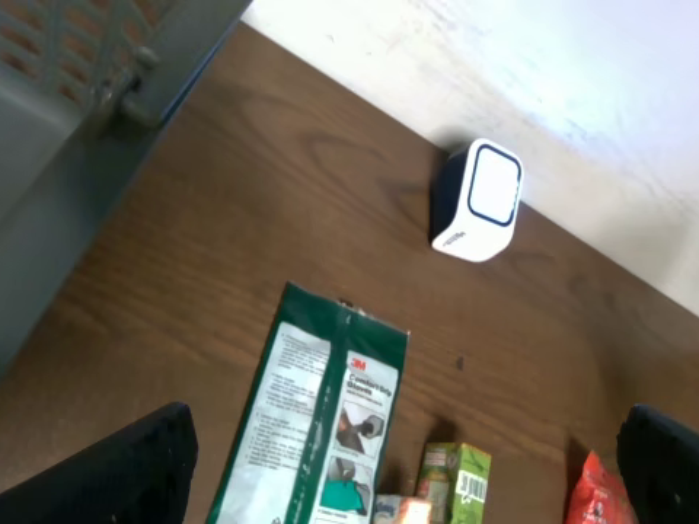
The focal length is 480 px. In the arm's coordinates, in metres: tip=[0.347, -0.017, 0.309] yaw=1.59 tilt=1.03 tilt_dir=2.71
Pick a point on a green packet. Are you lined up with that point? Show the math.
Green packet: at (310, 438)
Going straight down, the gripper lands at: (132, 460)
Gap right in the picture ≈ 0.127 m
Gap up in the picture ≈ 0.020 m
Picture right, in the arm's axes = (cos(yaw), sin(yaw)) = (cos(1.59), sin(1.59)) = (-0.019, 1.000)
Picture up, in the arm's axes = (-sin(yaw), cos(yaw)) = (-1.000, -0.019)
Move = gap right · picture right + gap up · picture up = 0.127 · (-0.019, 1.000) + 0.020 · (-1.000, -0.019) = (-0.022, 0.127) m
New position = tip + move = (0.347, -0.017) + (-0.022, 0.127) = (0.325, 0.110) m
Length of the move = √((-0.022)² + 0.127²) = 0.129 m
Lined up (within 0.02 m)? 0.129 ≥ 0.02, so no
